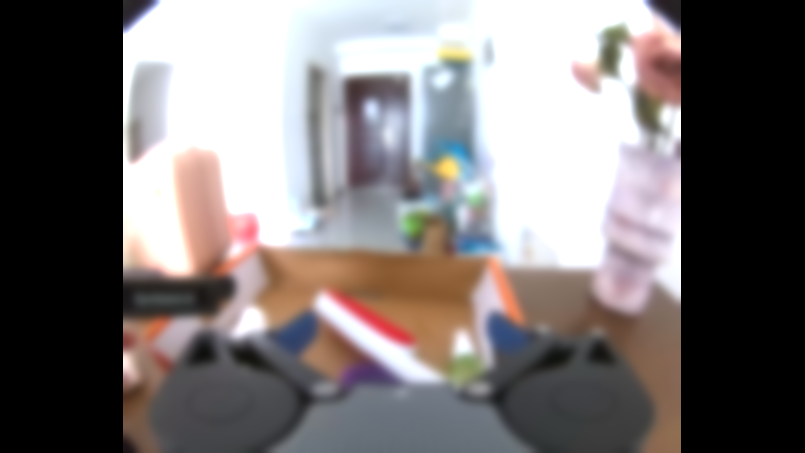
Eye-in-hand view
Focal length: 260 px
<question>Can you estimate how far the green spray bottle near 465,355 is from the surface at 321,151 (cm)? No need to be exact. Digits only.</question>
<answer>394</answer>
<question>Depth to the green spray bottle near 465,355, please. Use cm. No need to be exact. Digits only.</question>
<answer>21</answer>
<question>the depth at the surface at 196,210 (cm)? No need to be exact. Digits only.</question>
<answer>32</answer>
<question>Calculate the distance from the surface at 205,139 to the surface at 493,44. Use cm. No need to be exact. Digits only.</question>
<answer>307</answer>
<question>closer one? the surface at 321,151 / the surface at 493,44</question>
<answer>surface at 493,44</answer>
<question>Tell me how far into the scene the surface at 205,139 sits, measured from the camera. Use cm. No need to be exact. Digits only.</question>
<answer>215</answer>
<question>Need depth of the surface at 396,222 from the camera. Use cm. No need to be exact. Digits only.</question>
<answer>301</answer>
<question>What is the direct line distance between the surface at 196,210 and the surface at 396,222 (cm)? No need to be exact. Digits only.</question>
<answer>272</answer>
